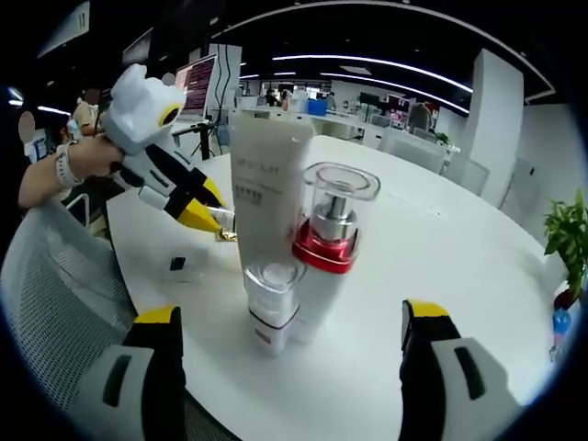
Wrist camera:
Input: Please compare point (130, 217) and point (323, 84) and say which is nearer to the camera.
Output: Point (130, 217) is in front.
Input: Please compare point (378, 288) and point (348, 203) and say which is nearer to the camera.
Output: Point (348, 203) is in front.
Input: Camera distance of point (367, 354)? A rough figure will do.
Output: Maybe 16 cm.
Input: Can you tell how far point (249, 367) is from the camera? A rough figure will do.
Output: Roughly 14 cm.
